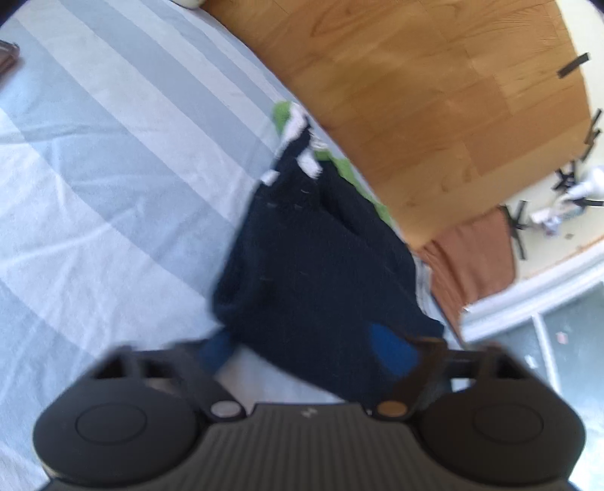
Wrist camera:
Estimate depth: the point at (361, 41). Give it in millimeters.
Its depth is about 346 millimeters.
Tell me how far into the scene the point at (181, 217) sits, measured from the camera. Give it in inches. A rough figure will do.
Approximately 6 inches.
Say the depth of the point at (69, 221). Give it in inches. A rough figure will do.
Somewhere near 4 inches.
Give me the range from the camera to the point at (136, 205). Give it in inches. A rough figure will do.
Estimated at 5 inches.
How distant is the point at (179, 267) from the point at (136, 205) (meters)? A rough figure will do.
About 0.04 meters, straight-line.
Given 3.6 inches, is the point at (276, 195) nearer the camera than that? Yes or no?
no
